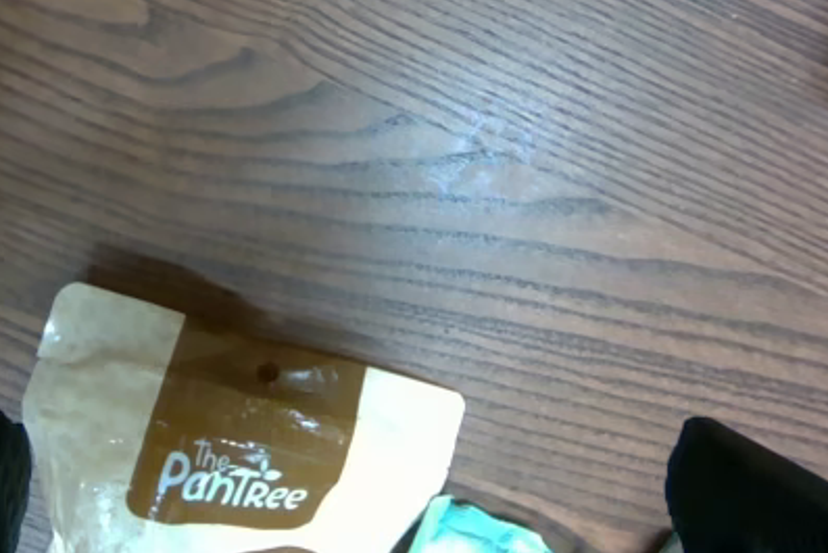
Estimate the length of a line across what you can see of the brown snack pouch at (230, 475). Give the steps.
Actual size ≈ 14.3 cm
Opposite edges: (23, 416), (408, 526)
Size in pixels = sqrt((408 - 23)^2 + (526 - 416)^2) = 400 px
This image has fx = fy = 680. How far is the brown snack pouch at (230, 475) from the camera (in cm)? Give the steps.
Distance from the camera = focal length * actual size / size in pixels = 680 * 14.3 / 400 = 24.3 cm
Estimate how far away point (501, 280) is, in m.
0.261
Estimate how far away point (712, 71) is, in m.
0.257
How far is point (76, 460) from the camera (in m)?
0.220
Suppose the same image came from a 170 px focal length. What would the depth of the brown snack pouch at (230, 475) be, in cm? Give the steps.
Distance from the camera = focal length * actual size / size in pixels = 170 * 14.3 / 400 = 6.1 cm
